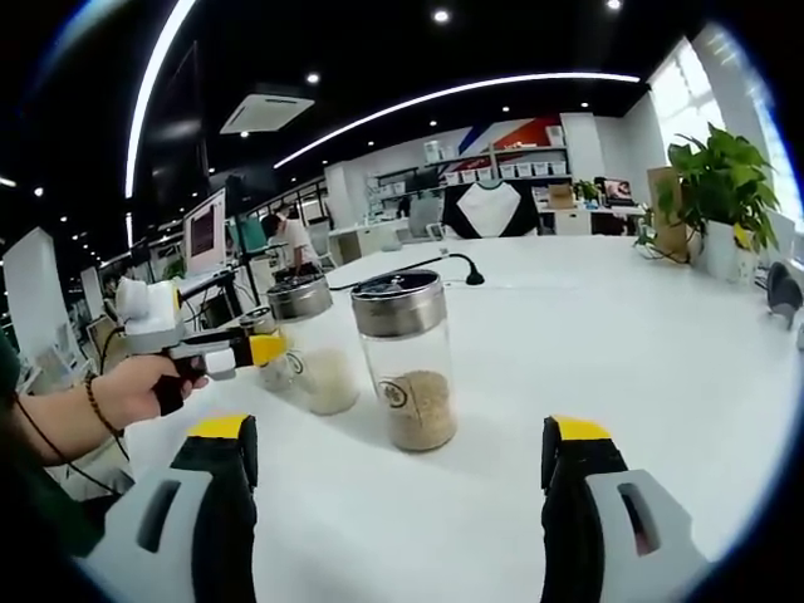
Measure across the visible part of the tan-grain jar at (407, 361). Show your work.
True size ~ 4.9 cm
Edge pixels: (369, 371), (448, 351)
Size in pixels = sqrt((448 - 369)**2 + (371 - 351)**2) = 81 px
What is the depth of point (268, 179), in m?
1.749
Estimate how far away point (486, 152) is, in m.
4.182
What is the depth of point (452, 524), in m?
0.109
